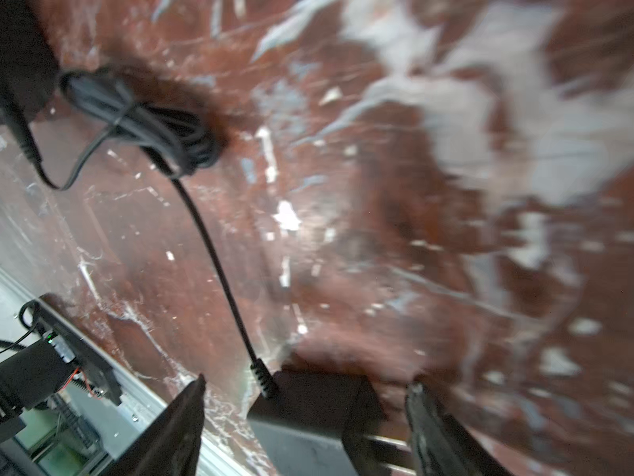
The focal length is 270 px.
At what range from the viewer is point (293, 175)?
0.278 ft

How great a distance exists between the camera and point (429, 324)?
0.273ft

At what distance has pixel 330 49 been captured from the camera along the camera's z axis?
2.59 inches

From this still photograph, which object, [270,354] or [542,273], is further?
[270,354]

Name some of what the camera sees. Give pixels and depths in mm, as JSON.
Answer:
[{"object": "adapter block", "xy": [321, 428], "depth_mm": 95}]

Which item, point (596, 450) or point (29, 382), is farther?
point (29, 382)

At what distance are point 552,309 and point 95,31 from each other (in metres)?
0.171

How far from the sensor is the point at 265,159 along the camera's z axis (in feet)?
0.285

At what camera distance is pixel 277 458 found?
0.378ft

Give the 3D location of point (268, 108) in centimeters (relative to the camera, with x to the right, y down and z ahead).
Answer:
(-1.5, -3.6, 7.9)

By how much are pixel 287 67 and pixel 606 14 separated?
61 millimetres

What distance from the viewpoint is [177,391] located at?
0.715 feet

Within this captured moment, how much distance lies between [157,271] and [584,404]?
18.2 cm

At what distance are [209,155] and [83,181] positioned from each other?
11.9 cm

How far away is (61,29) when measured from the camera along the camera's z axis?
0.108 m

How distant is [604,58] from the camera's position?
4.8 centimetres

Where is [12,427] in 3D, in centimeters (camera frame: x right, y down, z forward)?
(-32.7, 19.1, 26.6)
